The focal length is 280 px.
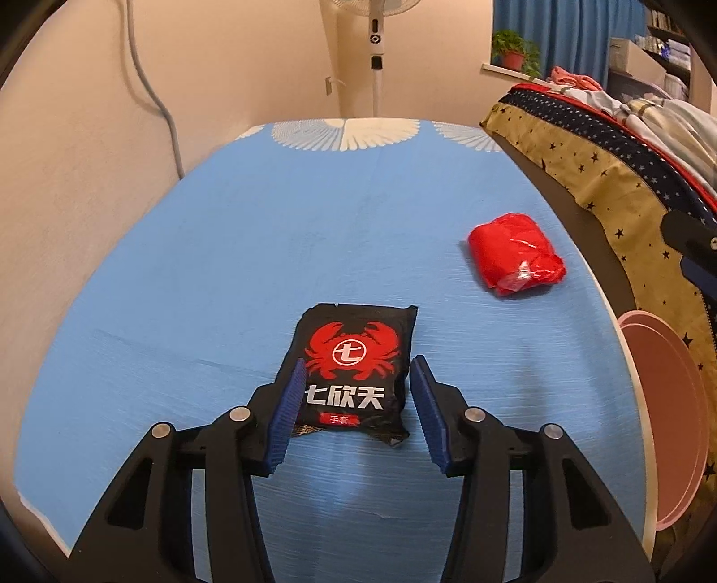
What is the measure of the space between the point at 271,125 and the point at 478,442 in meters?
0.563

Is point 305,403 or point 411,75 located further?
point 411,75

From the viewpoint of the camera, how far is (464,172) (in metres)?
0.290

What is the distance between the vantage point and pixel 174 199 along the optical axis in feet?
0.873

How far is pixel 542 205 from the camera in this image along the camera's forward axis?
0.233m

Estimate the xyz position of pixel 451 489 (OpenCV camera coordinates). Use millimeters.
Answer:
(41, 86, 95)

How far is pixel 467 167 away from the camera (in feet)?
0.987

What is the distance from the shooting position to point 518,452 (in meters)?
0.060

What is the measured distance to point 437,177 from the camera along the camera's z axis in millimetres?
281

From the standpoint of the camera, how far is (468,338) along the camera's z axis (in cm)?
14.8

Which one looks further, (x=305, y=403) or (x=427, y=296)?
(x=427, y=296)

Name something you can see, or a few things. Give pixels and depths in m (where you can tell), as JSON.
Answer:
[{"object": "black snack packet", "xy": [354, 372], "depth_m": 0.123}, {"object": "crumpled red plastic bag", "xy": [516, 258], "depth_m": 0.163}, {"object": "blue-covered table", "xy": [224, 251], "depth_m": 0.206}, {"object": "wall", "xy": [90, 157]}]

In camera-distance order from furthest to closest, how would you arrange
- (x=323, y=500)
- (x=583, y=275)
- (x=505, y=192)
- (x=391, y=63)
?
(x=391, y=63)
(x=505, y=192)
(x=583, y=275)
(x=323, y=500)

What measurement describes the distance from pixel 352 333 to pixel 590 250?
540mm

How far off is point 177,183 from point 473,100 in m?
1.464

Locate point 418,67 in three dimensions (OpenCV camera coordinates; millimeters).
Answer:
(294, -1128, 1014)

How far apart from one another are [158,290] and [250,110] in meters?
0.458

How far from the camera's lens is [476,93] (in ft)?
3.519
